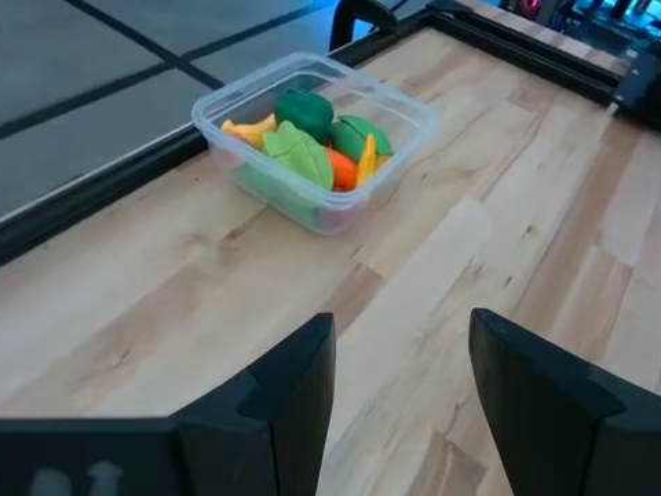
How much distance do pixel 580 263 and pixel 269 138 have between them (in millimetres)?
309

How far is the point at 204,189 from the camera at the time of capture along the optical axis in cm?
41.7

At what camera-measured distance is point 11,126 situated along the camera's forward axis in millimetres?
1719

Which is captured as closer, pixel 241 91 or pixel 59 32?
pixel 241 91

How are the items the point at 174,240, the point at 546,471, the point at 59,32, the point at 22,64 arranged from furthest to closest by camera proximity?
1. the point at 59,32
2. the point at 22,64
3. the point at 174,240
4. the point at 546,471

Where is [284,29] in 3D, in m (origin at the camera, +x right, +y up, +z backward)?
(-0.252, 1.211, -2.500)

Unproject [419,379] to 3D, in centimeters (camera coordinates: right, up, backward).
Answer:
(6.4, -9.5, -31.7)

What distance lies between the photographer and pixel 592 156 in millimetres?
530

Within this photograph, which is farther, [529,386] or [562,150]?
[562,150]

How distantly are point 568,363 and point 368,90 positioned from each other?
0.411 m

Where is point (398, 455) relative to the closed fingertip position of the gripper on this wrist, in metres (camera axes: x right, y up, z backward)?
(0.027, -0.113, -0.174)

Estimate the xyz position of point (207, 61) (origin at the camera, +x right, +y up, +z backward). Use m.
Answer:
(-0.586, 0.892, -2.177)

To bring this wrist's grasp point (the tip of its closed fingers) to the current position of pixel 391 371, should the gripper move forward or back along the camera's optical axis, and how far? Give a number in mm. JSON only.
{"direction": "forward", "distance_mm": 211}

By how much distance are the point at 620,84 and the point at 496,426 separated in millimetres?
703

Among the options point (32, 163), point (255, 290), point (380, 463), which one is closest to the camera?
point (380, 463)

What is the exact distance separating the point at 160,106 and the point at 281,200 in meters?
1.741

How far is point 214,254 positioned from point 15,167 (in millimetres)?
1581

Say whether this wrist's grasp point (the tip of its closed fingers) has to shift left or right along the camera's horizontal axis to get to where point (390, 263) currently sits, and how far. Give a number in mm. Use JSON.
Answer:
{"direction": "right", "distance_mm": 35}

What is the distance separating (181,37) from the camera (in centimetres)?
229.0

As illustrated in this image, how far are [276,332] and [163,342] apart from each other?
0.078 m

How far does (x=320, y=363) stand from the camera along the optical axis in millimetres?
83

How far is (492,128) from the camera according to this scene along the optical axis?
542 mm

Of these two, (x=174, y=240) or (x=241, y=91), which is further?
(x=241, y=91)

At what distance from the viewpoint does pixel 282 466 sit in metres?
0.063

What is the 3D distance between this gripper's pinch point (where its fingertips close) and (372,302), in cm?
25.0

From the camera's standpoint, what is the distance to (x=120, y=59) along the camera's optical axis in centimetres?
208.8

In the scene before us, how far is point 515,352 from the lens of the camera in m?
0.078
